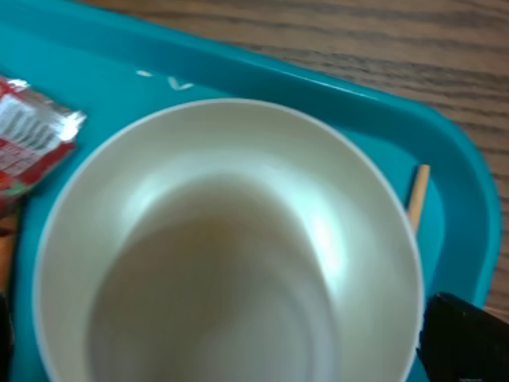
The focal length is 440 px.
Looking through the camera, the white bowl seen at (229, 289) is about 16.7 centimeters away.
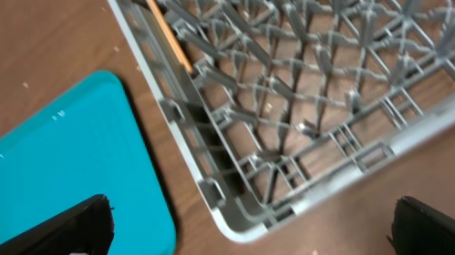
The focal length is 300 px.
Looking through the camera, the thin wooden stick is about 41.4 centimeters away.
